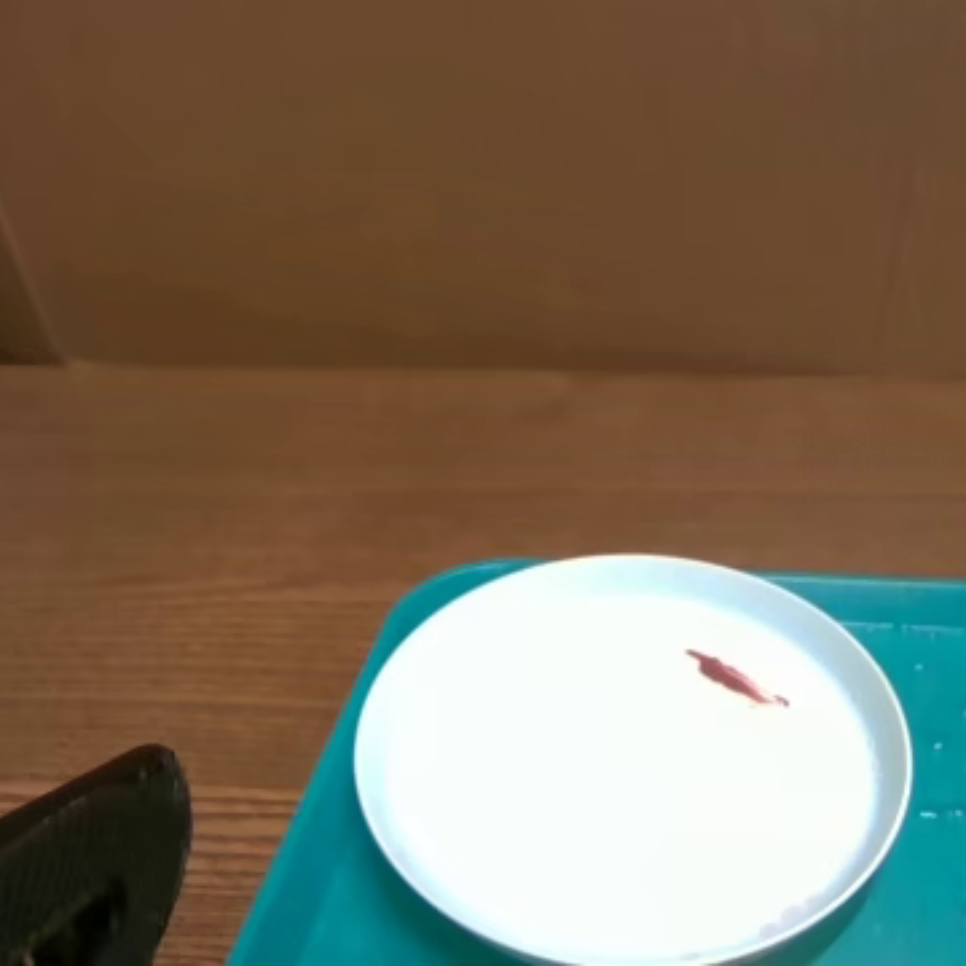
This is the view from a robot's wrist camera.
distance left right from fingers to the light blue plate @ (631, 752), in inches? Roughly 0.3 inches right.
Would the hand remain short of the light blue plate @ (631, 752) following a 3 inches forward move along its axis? Yes.
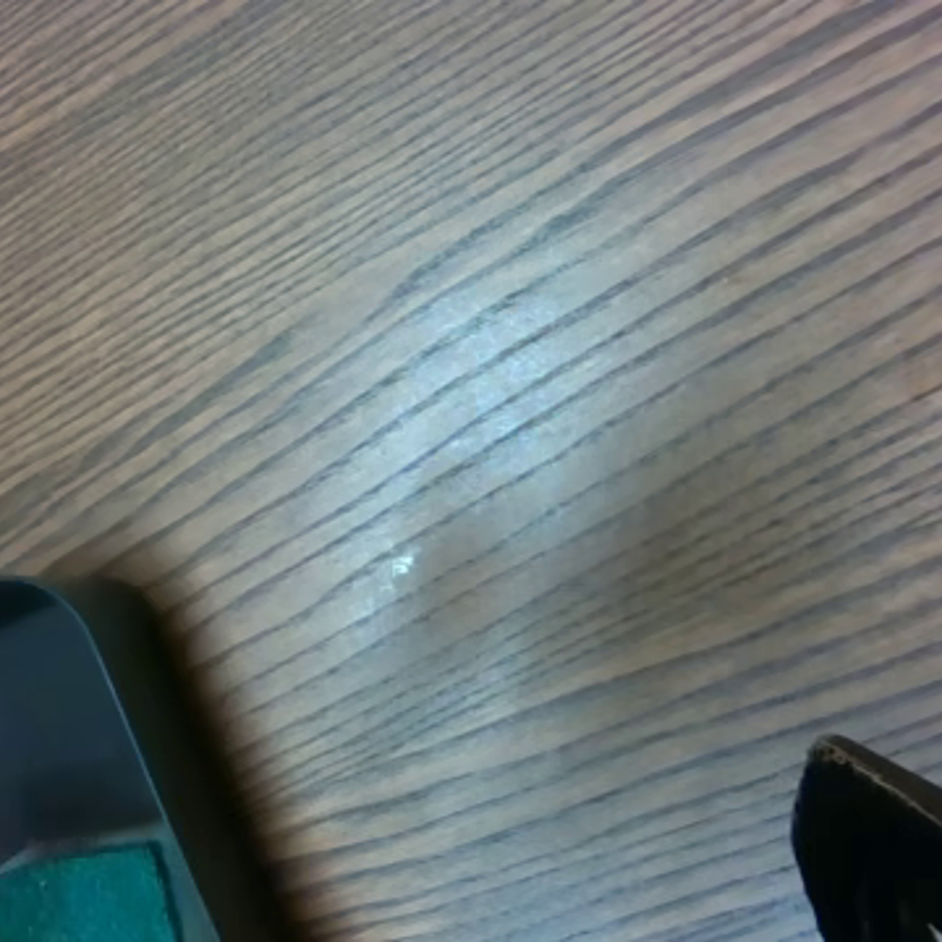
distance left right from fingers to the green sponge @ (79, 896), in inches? Roughly 3.5 inches left.
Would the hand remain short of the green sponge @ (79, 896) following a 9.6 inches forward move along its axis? No.
